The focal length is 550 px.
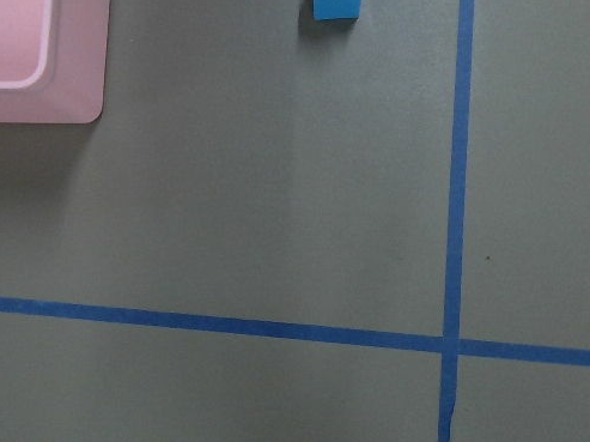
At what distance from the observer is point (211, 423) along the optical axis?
0.355 metres

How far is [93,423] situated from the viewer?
358mm

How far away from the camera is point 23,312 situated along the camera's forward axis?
1.203ft

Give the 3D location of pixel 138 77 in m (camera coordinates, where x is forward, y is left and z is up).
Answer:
(0.381, 0.110, 0.101)

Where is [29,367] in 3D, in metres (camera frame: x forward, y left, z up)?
(0.362, 0.177, -0.097)

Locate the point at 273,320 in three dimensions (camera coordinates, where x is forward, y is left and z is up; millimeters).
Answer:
(361, 14, -65)

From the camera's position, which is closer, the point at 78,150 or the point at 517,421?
the point at 517,421

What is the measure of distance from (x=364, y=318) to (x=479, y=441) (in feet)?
0.330

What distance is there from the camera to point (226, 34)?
38.3 centimetres

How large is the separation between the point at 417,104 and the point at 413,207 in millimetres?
70

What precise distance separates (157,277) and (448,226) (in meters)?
0.194

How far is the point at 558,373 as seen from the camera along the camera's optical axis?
13.88 inches

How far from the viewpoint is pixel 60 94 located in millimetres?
310

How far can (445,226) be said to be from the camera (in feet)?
1.193

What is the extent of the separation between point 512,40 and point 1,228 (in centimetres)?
37.1

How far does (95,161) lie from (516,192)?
0.282 metres

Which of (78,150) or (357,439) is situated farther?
(78,150)

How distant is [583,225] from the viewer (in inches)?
14.21

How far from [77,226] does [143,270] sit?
5.5 cm

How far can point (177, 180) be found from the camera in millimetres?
373
